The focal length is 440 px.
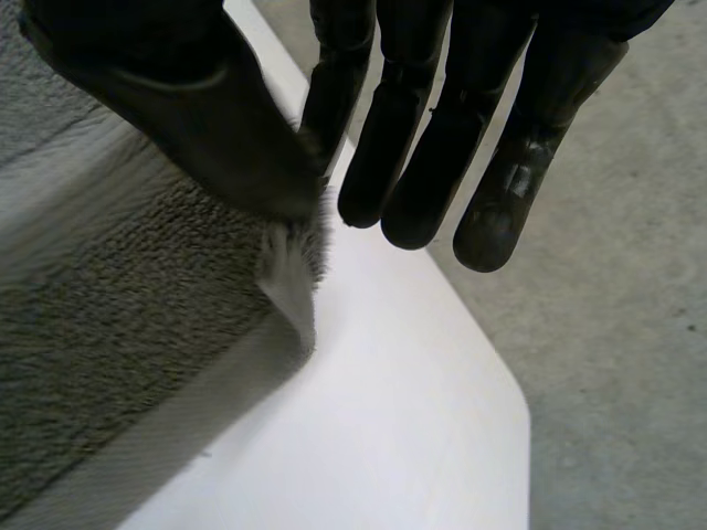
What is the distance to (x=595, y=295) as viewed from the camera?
527 millimetres

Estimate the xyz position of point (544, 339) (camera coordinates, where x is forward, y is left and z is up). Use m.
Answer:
(0.566, -0.254, -0.102)

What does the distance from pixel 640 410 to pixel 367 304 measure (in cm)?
40.9

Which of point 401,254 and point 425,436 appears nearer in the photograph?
point 425,436

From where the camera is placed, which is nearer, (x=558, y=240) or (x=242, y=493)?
(x=242, y=493)

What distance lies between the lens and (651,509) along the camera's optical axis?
57.3 centimetres

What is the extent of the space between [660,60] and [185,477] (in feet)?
1.818

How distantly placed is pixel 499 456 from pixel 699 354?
0.907 ft

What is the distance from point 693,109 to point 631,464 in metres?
0.441

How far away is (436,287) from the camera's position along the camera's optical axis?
1.790ft

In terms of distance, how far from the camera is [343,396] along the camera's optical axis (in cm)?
29.5

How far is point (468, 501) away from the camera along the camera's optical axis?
35.1 centimetres

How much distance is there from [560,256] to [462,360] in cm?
18.1

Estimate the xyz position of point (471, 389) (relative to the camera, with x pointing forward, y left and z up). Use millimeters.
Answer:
(467, -131, -138)

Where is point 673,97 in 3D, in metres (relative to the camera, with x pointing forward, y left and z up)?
(0.446, -0.335, 0.170)

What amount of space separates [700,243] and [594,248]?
0.335 ft

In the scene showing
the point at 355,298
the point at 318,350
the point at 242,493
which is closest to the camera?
the point at 242,493

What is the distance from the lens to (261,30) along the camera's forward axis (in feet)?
1.842

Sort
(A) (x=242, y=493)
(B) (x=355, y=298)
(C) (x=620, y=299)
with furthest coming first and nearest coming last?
(C) (x=620, y=299), (B) (x=355, y=298), (A) (x=242, y=493)

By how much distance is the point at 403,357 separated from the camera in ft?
1.279

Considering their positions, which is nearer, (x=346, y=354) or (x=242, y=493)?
(x=242, y=493)

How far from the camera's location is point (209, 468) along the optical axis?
0.199 metres

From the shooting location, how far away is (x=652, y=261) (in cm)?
49.3
